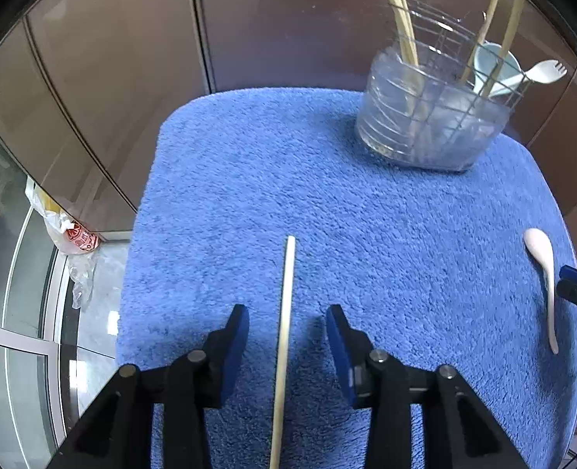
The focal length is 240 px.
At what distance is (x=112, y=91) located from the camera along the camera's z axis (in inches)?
8.42

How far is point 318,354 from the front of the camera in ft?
0.41

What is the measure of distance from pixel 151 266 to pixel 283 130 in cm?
16.2

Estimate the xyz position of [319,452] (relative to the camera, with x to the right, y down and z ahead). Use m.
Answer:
(0.019, 0.128, 0.096)

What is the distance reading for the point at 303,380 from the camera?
11.9cm

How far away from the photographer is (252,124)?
21.3cm

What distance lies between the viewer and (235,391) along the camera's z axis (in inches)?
4.50

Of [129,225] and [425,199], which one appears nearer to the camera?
[425,199]

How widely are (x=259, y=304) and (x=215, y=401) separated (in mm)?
80

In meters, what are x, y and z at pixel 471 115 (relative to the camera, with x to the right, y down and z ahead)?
(0.141, -0.095, 0.128)

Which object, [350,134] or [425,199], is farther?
[350,134]

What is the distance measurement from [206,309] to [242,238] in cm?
5.3

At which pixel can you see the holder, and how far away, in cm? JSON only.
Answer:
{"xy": [431, 114], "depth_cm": 13.5}

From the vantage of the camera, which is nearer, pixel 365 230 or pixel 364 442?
pixel 364 442

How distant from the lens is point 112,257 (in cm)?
62.7

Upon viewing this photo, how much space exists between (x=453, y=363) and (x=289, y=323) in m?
0.12

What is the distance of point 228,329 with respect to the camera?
0.09 meters

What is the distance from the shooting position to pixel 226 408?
0.356 feet
